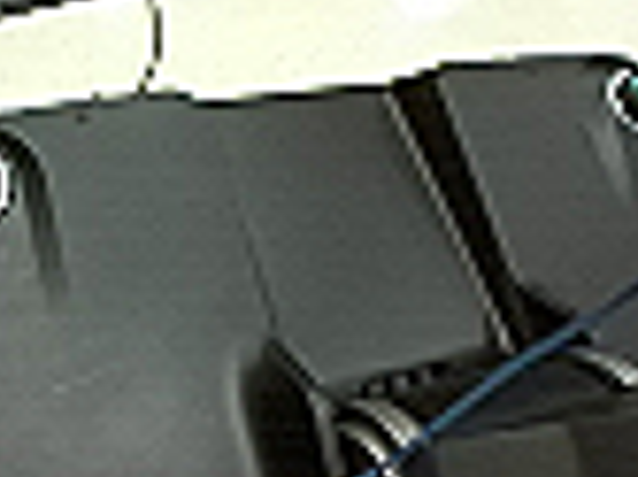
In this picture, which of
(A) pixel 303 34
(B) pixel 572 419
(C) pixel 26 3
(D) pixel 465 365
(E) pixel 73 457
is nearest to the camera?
(B) pixel 572 419

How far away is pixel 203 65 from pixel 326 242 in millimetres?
392

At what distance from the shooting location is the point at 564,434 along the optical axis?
303 mm

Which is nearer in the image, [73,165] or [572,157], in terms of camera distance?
[73,165]

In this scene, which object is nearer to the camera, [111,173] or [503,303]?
[111,173]

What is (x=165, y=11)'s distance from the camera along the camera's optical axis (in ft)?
2.70

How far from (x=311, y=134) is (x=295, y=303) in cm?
15.2

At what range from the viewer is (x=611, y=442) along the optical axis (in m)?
0.29

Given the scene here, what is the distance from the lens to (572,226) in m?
0.58

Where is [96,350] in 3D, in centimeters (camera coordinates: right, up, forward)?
(-13.6, -6.8, 40.9)

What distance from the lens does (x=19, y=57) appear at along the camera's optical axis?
0.73 metres

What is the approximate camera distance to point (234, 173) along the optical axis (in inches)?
19.56

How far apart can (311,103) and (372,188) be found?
0.285 feet

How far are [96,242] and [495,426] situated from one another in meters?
0.26

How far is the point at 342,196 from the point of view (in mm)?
550

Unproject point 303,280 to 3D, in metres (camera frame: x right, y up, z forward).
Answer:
(-0.012, -0.030, 0.499)

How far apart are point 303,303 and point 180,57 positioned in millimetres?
442

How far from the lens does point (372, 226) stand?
0.55 m

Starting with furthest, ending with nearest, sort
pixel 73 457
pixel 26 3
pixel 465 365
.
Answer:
pixel 26 3 > pixel 465 365 > pixel 73 457

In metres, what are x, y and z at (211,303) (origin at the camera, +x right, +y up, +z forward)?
(-0.070, -0.042, 0.444)

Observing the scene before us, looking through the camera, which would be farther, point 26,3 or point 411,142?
point 26,3

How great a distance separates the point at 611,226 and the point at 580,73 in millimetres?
141

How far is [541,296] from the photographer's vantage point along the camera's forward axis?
54.5 centimetres
